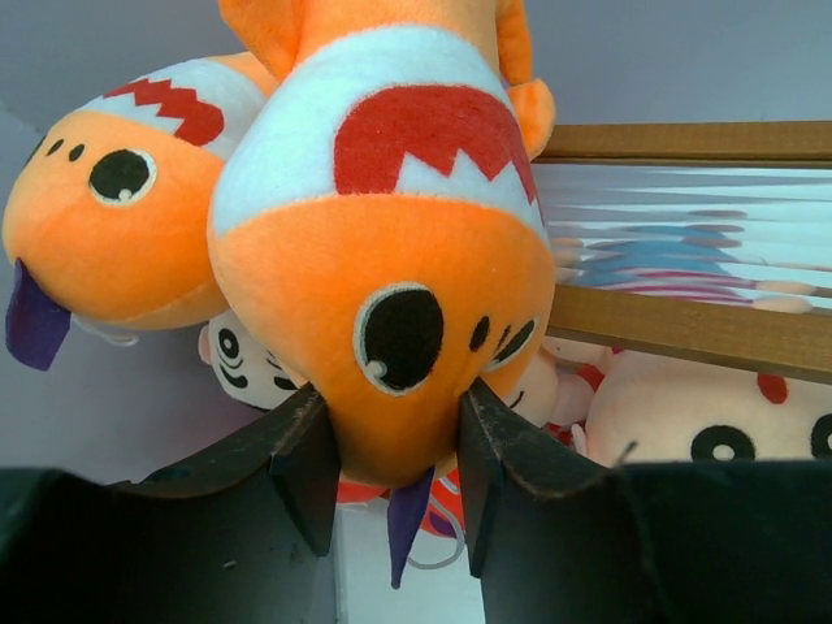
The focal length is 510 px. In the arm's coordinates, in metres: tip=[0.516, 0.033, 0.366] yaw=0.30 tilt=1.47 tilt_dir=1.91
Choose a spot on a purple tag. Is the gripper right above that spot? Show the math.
Purple tag: at (35, 319)
Where the gripper would land: (399, 374)
Gap right in the image ≈ -0.130 m
Gap up in the image ≈ 0.032 m
Image right, in the arm's axes = (cos(yaw), sin(yaw)) = (cos(0.30), sin(0.30)) = (0.955, 0.296)
Image up, in the arm's axes = (-sin(yaw), cos(yaw)) = (-0.296, 0.955)
Move = gap right × image right + gap up × image up = -0.130 × (0.955, 0.296) + 0.032 × (-0.296, 0.955) = (-0.134, -0.008) m
Goal = tip + move = (0.516, 0.033) + (-0.134, -0.008) = (0.382, 0.025) m
Length of the move = √((-0.134)² + (-0.008)²) = 0.134 m
Lined up (within 0.02 m)? 0.134 ≥ 0.02, so no
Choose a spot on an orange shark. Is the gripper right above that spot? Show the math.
Orange shark: at (105, 243)
Where the gripper would land: (399, 374)
Gap right in the image ≈ -0.098 m
Gap up in the image ≈ 0.052 m
Image right, in the arm's axes = (cos(yaw), sin(yaw)) = (cos(0.30), sin(0.30)) = (0.955, 0.296)
Image up, in the arm's axes = (-sin(yaw), cos(yaw)) = (-0.296, 0.955)
Move = gap right × image right + gap up × image up = -0.098 × (0.955, 0.296) + 0.052 × (-0.296, 0.955) = (-0.109, 0.021) m
Goal = tip + move = (0.516, 0.033) + (-0.109, 0.021) = (0.407, 0.054) m
Length of the move = √((-0.109)² + 0.021²) = 0.111 m
Lined up (within 0.02 m)? 0.111 ≥ 0.02, so no
